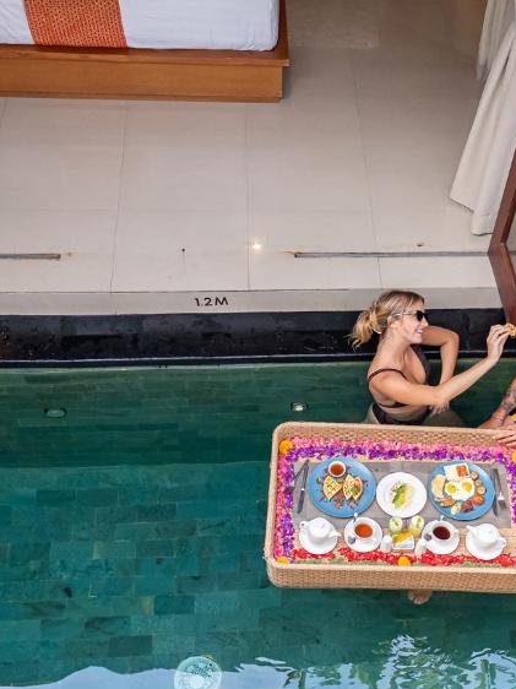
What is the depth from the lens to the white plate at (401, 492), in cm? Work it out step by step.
Edges: (375, 495), (427, 495)
True span across the line of sight ~ 20.6 cm
Span in the image = 427 - 375 = 52 px
Focal length ~ 860 px
Depth = focal length * true span / span in the image = 860 * 20.6 / 52 = 340.7 cm
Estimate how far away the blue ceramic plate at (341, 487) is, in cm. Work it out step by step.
Edges: (306, 487), (375, 487)
True span across the line of sight ~ 27.5 cm
Span in the image = 375 - 306 = 69 px
Depth = focal length * true span / span in the image = 860 * 27.5 / 69 = 342.8 cm
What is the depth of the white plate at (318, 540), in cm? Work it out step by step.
Edges: (298, 538), (338, 538)
True span across the line of sight ~ 15.2 cm
Span in the image = 338 - 298 = 40 px
Depth = focal length * true span / span in the image = 860 * 15.2 / 40 = 326.8 cm
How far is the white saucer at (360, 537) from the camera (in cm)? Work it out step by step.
Edges: (342, 535), (382, 535)
True span across the line of sight ~ 15.2 cm
Span in the image = 382 - 342 = 40 px
Depth = focal length * true span / span in the image = 860 * 15.2 / 40 = 326.8 cm
